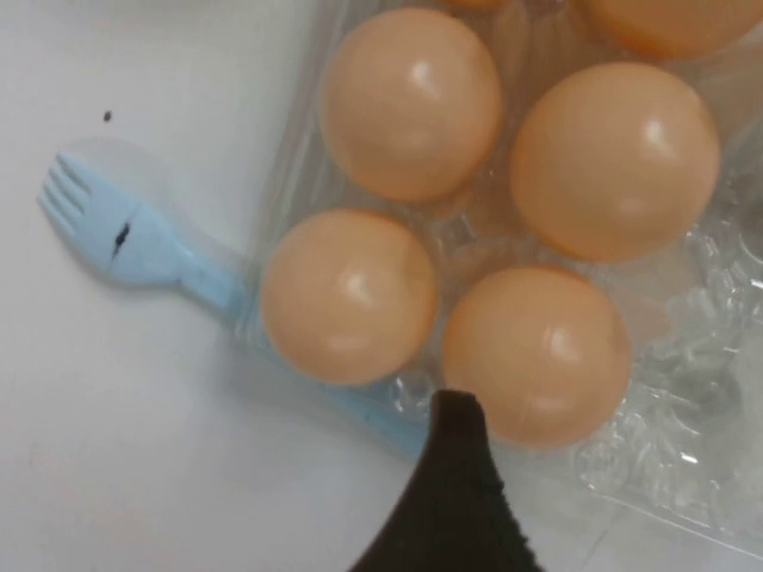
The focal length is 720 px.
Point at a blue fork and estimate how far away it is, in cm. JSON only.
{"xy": [117, 232], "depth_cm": 24.7}
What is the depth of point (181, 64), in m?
0.249
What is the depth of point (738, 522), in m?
0.219
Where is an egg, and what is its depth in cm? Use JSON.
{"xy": [537, 342], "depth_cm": 16.6}
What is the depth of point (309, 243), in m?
0.184
